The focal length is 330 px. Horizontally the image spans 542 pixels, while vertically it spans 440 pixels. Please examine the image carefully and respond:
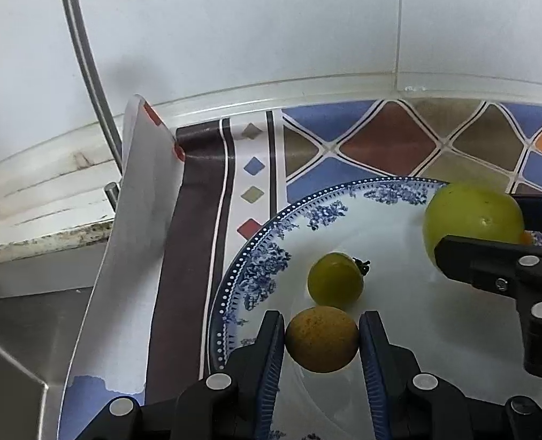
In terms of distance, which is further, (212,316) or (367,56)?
(367,56)

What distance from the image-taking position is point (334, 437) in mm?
113

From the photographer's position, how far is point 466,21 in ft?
0.739

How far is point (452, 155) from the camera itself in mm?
262

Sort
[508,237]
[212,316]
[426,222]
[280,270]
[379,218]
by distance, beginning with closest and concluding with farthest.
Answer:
[508,237] < [426,222] < [212,316] < [280,270] < [379,218]

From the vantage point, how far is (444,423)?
0.056 m

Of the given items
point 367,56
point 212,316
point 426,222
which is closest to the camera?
point 426,222

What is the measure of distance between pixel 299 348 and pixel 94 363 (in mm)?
121

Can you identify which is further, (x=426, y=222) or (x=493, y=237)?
(x=426, y=222)

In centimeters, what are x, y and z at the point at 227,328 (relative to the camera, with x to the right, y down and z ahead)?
(-2.2, 5.3, 15.4)

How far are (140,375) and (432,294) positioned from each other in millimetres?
170

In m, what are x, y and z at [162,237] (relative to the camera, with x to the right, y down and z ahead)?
(-0.077, 0.011, 0.224)

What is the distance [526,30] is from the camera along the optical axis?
0.723ft

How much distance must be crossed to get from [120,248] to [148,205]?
0.046 meters

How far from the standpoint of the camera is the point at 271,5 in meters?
0.223

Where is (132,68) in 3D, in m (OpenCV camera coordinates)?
(-0.124, -0.131, 0.248)

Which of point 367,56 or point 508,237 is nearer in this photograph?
point 508,237

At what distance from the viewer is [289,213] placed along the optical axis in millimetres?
211

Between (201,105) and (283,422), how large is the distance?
25.1cm

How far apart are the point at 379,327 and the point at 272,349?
38 millimetres

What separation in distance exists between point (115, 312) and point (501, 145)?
1.161 ft

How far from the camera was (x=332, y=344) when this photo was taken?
10.9cm

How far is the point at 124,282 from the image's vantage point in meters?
0.176
